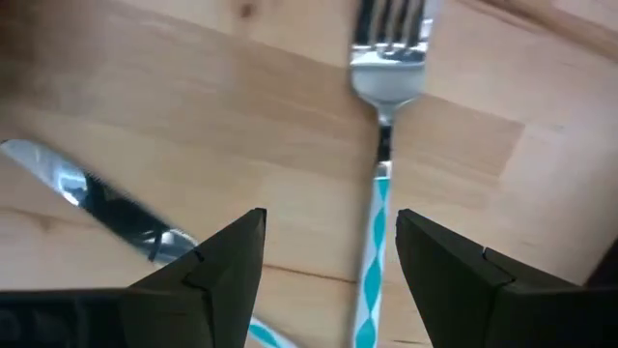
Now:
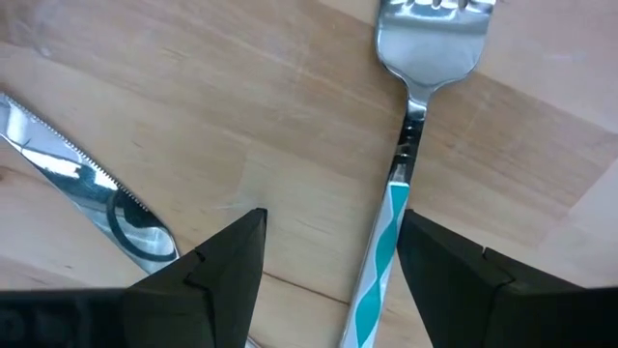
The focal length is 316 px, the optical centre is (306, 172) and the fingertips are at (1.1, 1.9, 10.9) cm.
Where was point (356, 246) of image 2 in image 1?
[353, 234]
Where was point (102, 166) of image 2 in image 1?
[126, 192]
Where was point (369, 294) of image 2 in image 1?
[371, 269]
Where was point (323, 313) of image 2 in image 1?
[331, 294]
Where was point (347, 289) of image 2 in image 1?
[351, 270]
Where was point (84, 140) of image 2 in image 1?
[109, 173]
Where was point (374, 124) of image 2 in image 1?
[354, 137]
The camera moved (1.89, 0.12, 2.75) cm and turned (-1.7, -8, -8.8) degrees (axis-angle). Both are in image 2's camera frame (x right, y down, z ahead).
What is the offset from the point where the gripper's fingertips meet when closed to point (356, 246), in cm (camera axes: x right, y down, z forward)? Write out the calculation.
Match in image 1: (353, 234)
Lens distortion: small
With the camera's turn undone = (353, 234) rotated by (1.7, 8, 8.8) degrees = (389, 236)
Shift in x = 389 - 356 = 33 px
Pixels from centre = 389 - 306 = 83 px
Depth = (focal length × move right - pixels from centre × move ahead) / shift = (316 × 1.89 - 83 × 2.75) / 33 = (597.24 - 228.25) / 33 = 368.99 / 33 = 11.2 cm
Right of the camera = (x - centre x) × depth / focal length = (356 - 306) × 11.2 / 316 = 1.8 cm
Down from the camera = (y - centre y) × depth / focal length = (246 - 172) × 11.2 / 316 = 2.6 cm
Offset = (right, down, depth) - fingertips = (1.8, 2.6, 11.2) - (1.1, 1.9, 10.9) = (0.7, 0.7, 0.3) cm
Would closing now pinch that exact spot? yes
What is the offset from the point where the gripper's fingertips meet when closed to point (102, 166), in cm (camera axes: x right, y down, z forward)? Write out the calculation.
Match in image 1: (126, 192)
Lens distortion: small
With the camera's turn undone = (126, 192) rotated by (1.7, 8, 8.8) degrees = (180, 159)
Shift in x = 180 - 102 = 78 px
Pixels from centre = 180 - 306 = -126 px
Depth = (focal length × move right - pixels from centre × move ahead) / shift = (316 × 1.89 - (-126) × 2.75) / 78 = (597.24 - (-346.5)) / 78 = 943.74 / 78 = 12.1 cm
Right of the camera = (x - centre x) × depth / focal length = (102 - 306) × 12.1 / 316 = -7.8 cm
Down from the camera = (y - centre y) × depth / focal length = (166 - 172) × 12.1 / 316 = -0.2 cm
Offset = (right, down, depth) - fingertips = (-7.8, -0.2, 12.1) - (1.1, 1.9, 10.9) = (-8.9, -2.1, 1.2) cm
Would closing now pinch that exact spot? no
